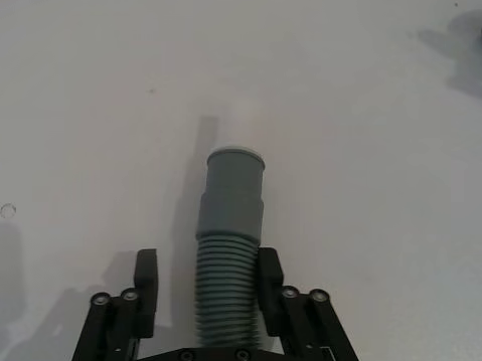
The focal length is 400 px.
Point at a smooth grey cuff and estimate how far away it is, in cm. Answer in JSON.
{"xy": [233, 183], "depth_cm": 16.6}
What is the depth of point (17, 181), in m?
0.175
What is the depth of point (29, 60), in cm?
19.7
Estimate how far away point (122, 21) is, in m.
0.208
